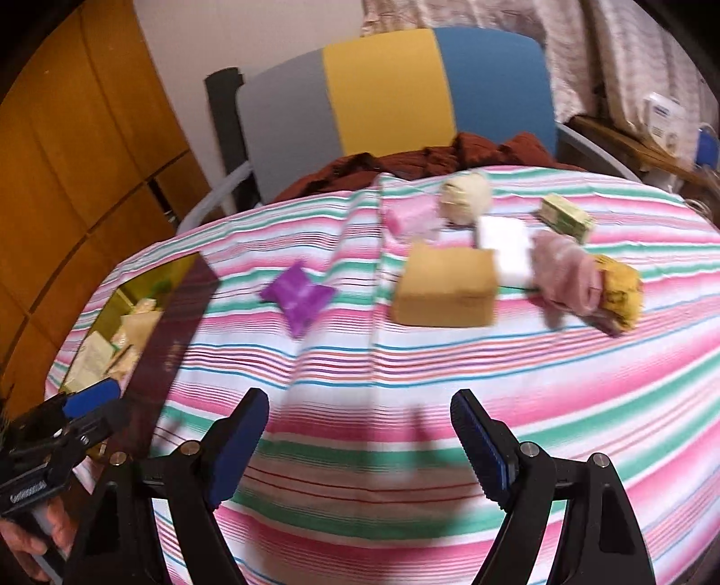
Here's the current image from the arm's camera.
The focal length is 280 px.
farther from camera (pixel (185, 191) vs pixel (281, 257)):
pixel (185, 191)
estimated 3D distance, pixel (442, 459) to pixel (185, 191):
150.6 cm
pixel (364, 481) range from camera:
14.4 cm
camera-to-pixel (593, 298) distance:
14.5 cm
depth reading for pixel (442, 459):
14.4 cm
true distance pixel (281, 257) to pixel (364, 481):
26.8 cm
